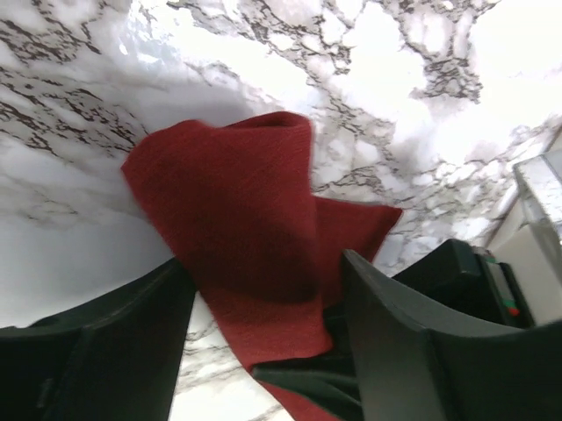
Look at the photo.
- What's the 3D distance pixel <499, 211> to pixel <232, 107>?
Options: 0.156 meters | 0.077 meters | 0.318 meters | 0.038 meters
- 0.318 meters
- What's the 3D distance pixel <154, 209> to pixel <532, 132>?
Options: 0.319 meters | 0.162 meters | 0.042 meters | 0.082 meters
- 0.319 meters
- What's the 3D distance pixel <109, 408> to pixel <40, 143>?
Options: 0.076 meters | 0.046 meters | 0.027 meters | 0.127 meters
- 0.076 meters
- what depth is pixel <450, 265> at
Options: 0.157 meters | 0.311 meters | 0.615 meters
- 0.157 meters
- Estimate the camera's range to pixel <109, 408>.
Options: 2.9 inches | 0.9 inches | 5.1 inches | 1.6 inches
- 2.9 inches
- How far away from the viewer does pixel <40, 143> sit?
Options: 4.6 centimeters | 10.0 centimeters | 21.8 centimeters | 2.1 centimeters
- 10.0 centimeters
